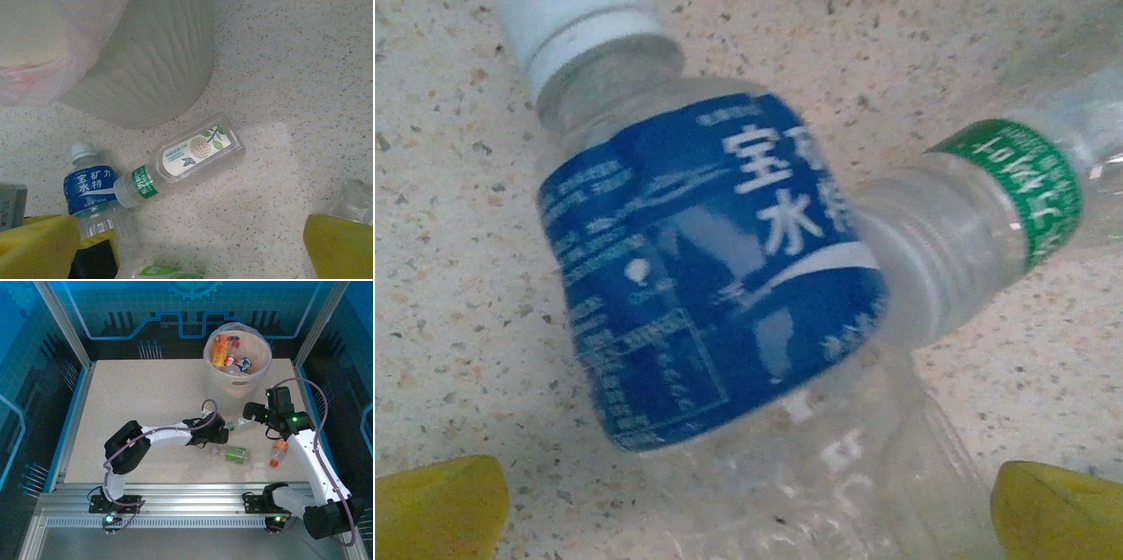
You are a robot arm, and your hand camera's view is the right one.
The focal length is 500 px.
sideways offset of the blue-label bottle at 715,266 from fingertips: Left by 5 mm.
the blue-label bottle at 715,266 distance to camera: 73 mm.
